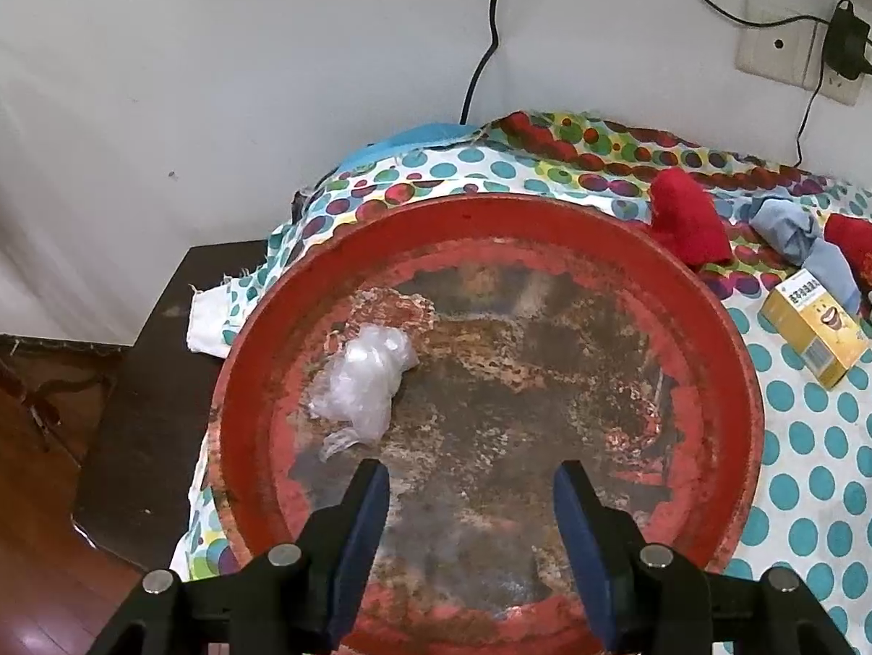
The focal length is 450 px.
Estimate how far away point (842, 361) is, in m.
0.229
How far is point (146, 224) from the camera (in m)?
0.606
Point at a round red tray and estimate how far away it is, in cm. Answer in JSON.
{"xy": [559, 336], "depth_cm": 29.5}
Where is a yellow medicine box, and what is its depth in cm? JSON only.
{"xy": [816, 326], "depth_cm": 24.7}
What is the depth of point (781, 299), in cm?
26.8
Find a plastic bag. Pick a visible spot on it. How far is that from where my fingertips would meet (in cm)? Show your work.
Where the fingertips would meet: pixel (468, 465), depth: about 13.1 cm
Plastic bag: pixel (354, 388), depth: about 23.5 cm
Ahead = object depth - fingertip depth = 23.5 - 13.1 = 10.4 cm
Right of the fingertips: about -6.2 cm
Down from the fingertips: about -1.4 cm
Straight-line distance = sqrt(ahead^2 + right^2 + down^2) = sqrt(10.4^2 + (-6.2)^2 + (-1.4)^2) = 12.2 cm
